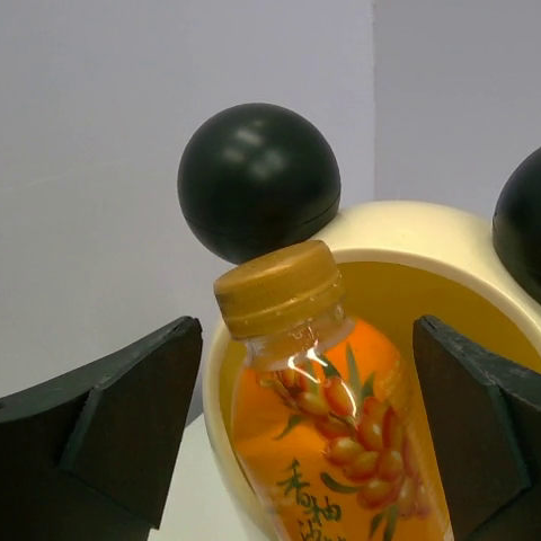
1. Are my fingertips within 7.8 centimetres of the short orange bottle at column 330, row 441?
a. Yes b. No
a
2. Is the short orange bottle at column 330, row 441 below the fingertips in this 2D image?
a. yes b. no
a
